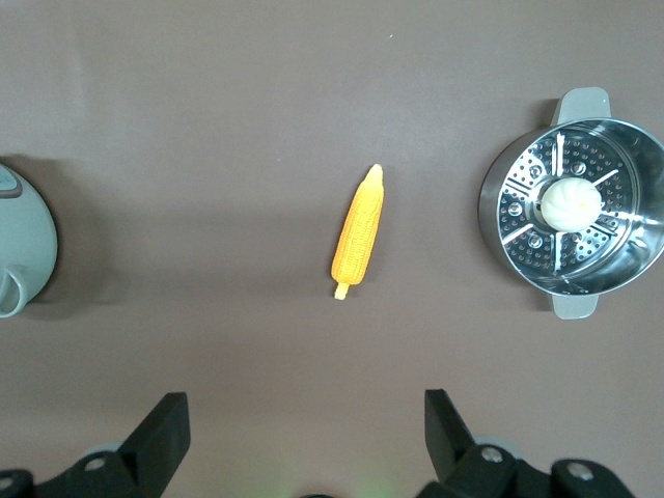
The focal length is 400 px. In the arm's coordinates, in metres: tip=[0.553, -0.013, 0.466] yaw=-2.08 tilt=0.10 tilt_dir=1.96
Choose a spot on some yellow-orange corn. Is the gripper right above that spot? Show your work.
Yellow-orange corn: at (359, 237)
Where the gripper would land: (342, 233)
Error right in the picture ≈ 0.026 m
Error up in the picture ≈ -0.004 m
Picture right, in the arm's axes = (cos(yaw), sin(yaw)) = (cos(-2.08), sin(-2.08)) = (-0.487, -0.873)
Picture up, in the arm's axes = (-sin(yaw), cos(yaw)) = (0.873, -0.487)
Move = error right × picture right + error up × picture up = 0.026 × (-0.487, -0.873) + (-0.004) × (0.873, -0.487) = (-0.016, -0.021) m
New position = tip + move = (0.553, -0.013) + (-0.016, -0.021) = (0.537, -0.034) m
Distance to move = √((-0.016)² + (-0.021)²) = 0.026 m
Lined up (within 0.02 m)? 0.026 ≥ 0.02, so no
